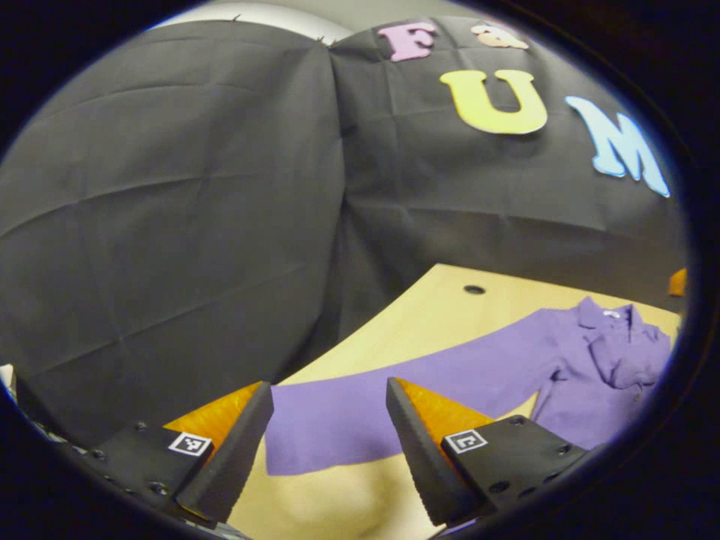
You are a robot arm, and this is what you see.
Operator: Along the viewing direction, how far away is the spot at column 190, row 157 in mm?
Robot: 501 mm.
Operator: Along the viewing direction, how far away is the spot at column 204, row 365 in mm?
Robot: 599 mm.
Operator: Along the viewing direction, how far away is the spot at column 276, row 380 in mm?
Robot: 841 mm.
